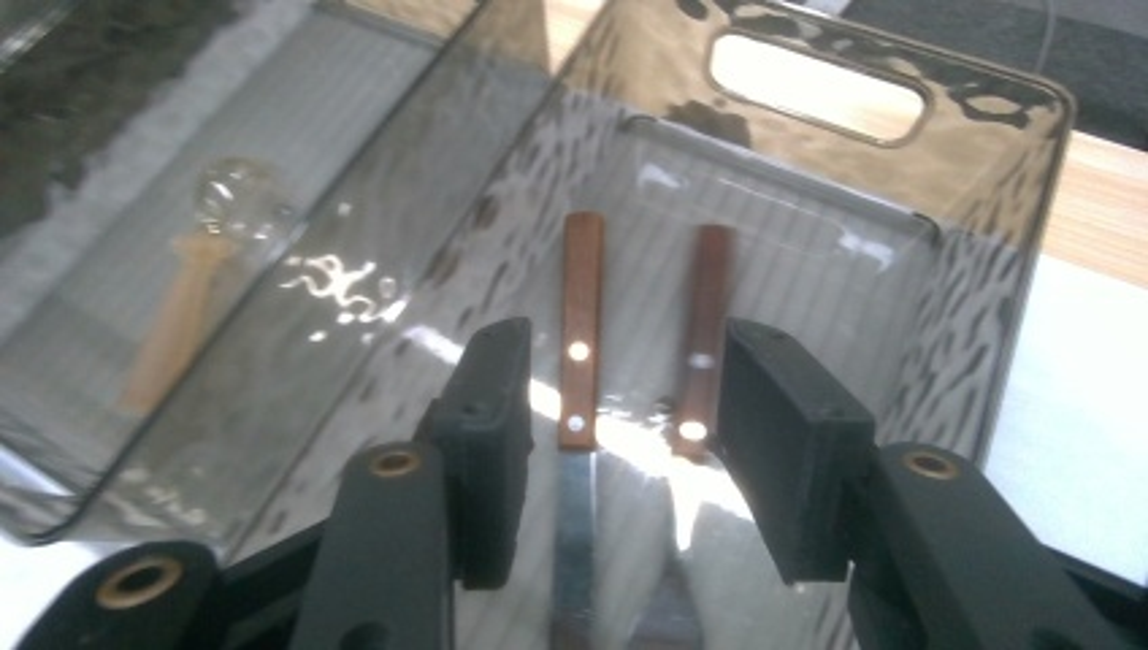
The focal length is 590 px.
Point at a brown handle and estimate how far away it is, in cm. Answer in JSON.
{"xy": [583, 239], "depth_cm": 24.2}
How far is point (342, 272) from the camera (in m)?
0.204
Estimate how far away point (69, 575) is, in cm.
21.6
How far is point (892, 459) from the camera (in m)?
0.068
